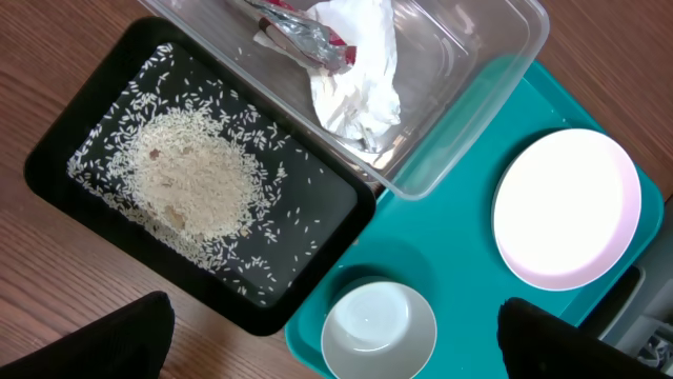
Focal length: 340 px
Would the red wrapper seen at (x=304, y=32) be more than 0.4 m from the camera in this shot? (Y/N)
N.
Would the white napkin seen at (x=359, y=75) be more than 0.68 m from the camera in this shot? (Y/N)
N.
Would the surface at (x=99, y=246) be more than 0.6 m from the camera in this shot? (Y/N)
N.
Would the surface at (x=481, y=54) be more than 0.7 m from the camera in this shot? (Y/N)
N.
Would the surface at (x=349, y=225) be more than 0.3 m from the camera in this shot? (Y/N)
Y.
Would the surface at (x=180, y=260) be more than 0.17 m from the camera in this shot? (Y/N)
Y.
